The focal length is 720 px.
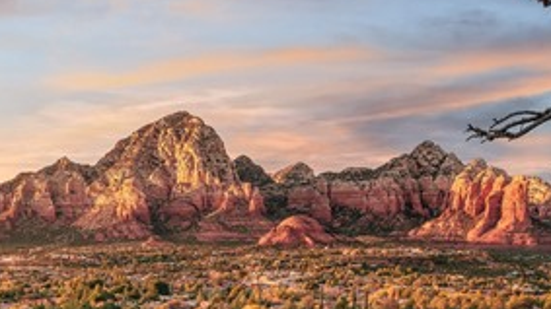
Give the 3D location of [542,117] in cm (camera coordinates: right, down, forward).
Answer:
(242, -32, 738)

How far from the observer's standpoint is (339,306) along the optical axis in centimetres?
4539

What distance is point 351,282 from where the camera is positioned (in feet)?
206

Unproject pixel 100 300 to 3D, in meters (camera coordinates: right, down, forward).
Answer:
(-12.44, 10.40, 49.18)

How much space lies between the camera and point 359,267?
235 ft

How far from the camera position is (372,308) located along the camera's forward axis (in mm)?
46751

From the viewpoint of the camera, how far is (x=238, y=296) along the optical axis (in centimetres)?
5283

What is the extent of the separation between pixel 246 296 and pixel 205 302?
10.2 ft

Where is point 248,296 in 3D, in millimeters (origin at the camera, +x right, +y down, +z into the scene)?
(-2130, 10501, 52850)

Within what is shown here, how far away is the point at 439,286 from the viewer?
190 ft

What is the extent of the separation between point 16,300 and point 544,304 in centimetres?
3563

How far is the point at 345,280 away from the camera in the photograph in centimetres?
6447

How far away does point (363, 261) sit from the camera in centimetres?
7556

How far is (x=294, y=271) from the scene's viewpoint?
71.5 metres
